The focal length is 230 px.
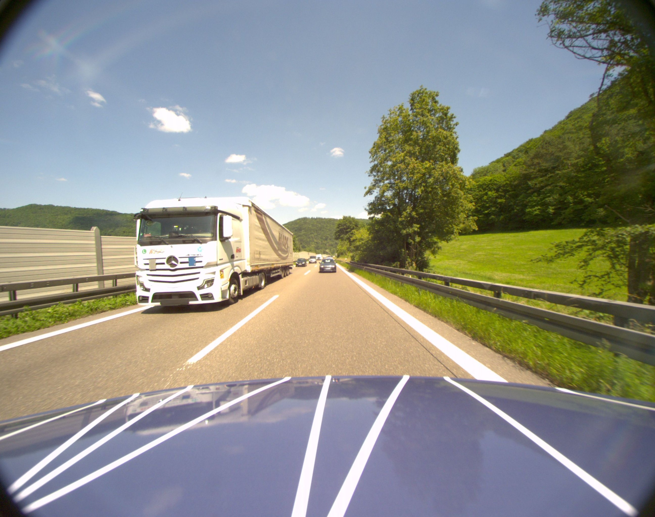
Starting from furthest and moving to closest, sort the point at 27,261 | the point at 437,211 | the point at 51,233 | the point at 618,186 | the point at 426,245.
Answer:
the point at 437,211 → the point at 426,245 → the point at 51,233 → the point at 27,261 → the point at 618,186

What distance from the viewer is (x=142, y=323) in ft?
20.7

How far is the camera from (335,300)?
8872mm

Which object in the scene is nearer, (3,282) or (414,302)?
(414,302)

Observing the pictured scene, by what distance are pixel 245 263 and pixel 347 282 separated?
23.2ft

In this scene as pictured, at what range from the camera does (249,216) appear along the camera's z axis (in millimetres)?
9636

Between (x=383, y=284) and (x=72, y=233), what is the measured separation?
44.6 ft

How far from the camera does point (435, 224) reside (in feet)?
58.5

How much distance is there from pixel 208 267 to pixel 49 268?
25.2ft

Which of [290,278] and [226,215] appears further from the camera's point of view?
[290,278]

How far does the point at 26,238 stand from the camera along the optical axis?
8.31 m

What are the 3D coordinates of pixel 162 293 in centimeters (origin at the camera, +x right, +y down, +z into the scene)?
(-479, 93, 661)

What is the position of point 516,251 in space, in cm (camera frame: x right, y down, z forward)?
(3754, -194, 4612)

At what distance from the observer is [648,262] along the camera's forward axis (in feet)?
19.0

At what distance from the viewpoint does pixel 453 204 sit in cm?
1669

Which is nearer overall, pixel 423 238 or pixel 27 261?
pixel 27 261

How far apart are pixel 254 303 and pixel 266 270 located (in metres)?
3.63

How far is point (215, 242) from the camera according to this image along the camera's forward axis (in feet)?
22.4

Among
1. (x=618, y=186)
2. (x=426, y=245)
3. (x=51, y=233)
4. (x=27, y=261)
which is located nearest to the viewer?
(x=618, y=186)

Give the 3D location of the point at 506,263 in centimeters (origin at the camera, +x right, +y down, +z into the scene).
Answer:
(2938, 46, 3794)

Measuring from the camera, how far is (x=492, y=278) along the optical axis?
27.5m

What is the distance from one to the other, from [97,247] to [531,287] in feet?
107

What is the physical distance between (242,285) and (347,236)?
235 feet
